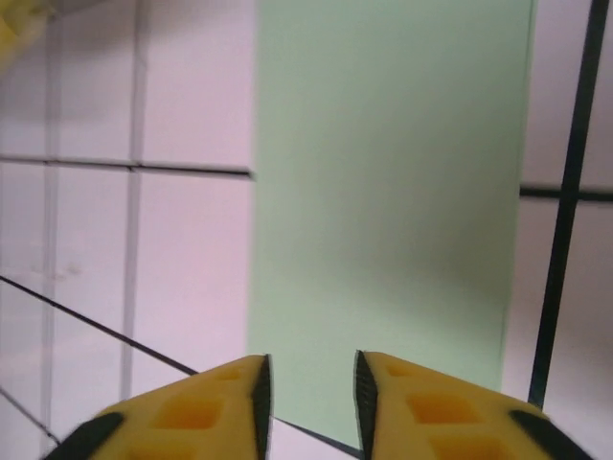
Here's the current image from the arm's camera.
<question>Could you work out the distance between the spot at column 60, row 380 and the spot at column 520, row 152, in cm? No need to be exact. Return JSON.</question>
<answer>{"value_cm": 31}</answer>
<question>The spot at column 341, row 323 or the spot at column 520, row 152: which one is farther away from the camera? Return JSON.</question>
<answer>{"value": "spot at column 341, row 323"}</answer>
<question>What's the as-the-crow-flies distance from the spot at column 506, row 312 to the spot at column 341, row 323, in cm? No need to be exact. Return JSON.</question>
<answer>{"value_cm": 6}</answer>
<question>If you measured from the camera, would the spot at column 345, row 190 or the spot at column 462, row 413 be closer? Return JSON.</question>
<answer>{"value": "spot at column 462, row 413"}</answer>
